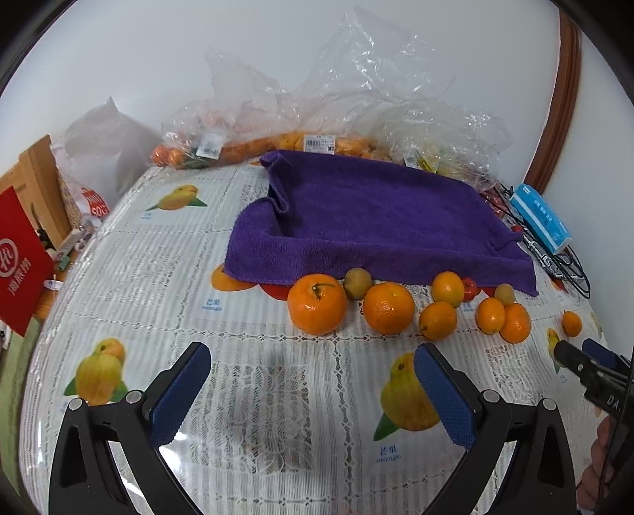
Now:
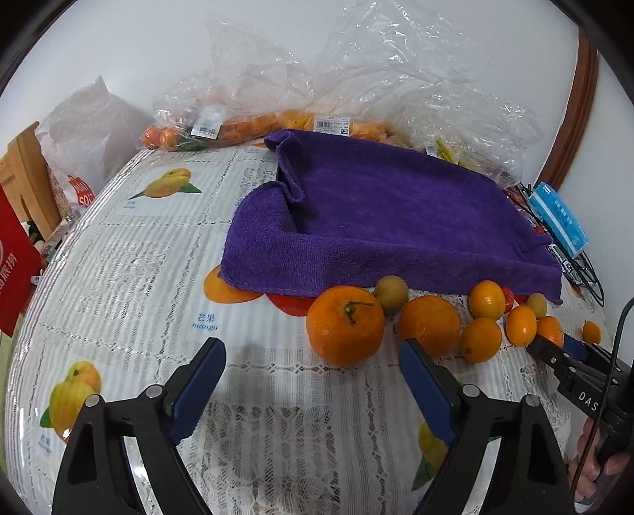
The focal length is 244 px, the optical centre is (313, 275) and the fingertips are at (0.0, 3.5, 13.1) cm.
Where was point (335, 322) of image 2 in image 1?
[306, 299]
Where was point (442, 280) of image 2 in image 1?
[404, 272]
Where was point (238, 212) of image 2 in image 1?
[237, 222]
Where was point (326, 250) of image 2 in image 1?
[302, 248]
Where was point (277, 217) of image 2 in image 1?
[267, 225]
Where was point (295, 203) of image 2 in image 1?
[282, 213]
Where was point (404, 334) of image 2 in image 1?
[367, 314]
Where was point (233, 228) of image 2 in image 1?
[234, 234]
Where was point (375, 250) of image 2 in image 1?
[342, 247]
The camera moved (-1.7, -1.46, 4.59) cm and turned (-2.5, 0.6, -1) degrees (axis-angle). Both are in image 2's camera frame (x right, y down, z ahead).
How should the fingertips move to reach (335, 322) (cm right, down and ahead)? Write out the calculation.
Match in image 1: (306, 299)
Lens distortion: small
With the camera's turn undone = (306, 299) rotated by (2.5, -0.6, 1) degrees = (303, 288)
Disparity in y = 288 - 322 = -34 px
Pixels from centre = 288 - 275 = 13 px
Depth = (focal length · move down - pixels from centre · move ahead) / disparity = (244 · (-1.46) - 13 · 4.59) / (-34) = (-356.24 - 59.67) / (-34) = -415.91 / (-34) = 12.2 cm
Right of the camera = (x - centre x) · depth / focal length = (335 - 313) · 12.2 / 244 = 1.1 cm
Down from the camera = (y - centre y) · depth / focal length = (322 - 275) · 12.2 / 244 = 2.4 cm
From the fingertips = (right, down, depth) - fingertips = (1.1, 2.4, 12.2) - (0.0, 3.5, 13.1) = (1.1, -1.1, -0.9) cm
Between the fingers? maybe
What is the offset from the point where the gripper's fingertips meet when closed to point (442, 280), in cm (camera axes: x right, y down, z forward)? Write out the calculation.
Match in image 1: (404, 272)
Lens distortion: too large to triangulate
Depth by eye ≈ 16.5 cm
Right of the camera ≈ 9.8 cm
Down from the camera ≈ 0.4 cm
From the fingertips = (right, down, depth) - fingertips = (9.8, 0.4, 16.5) - (0.0, 3.5, 13.1) = (9.8, -3.1, 3.4) cm
Between the fingers? no
